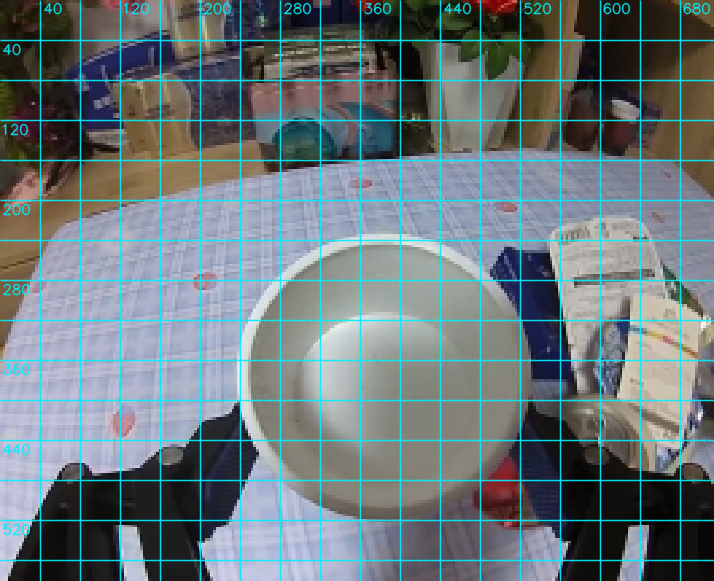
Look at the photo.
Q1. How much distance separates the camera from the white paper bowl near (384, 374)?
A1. The depth is 12.2 cm.

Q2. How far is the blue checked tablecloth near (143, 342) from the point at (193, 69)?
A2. approx 46.0 cm

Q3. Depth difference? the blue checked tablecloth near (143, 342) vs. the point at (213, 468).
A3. By about 23.4 cm.

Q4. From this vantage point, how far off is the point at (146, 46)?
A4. It's about 52.0 cm away.

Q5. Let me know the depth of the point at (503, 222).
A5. 40.4 cm, roughly.

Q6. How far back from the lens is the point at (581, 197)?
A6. I'd estimate 44.5 cm.

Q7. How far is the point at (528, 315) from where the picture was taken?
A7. 26.9 cm, roughly.

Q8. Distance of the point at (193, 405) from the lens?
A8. The depth is 26.7 cm.

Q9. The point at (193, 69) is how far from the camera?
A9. Roughly 49.3 cm from the viewpoint.

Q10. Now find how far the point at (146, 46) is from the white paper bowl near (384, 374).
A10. Roughly 77.0 cm.

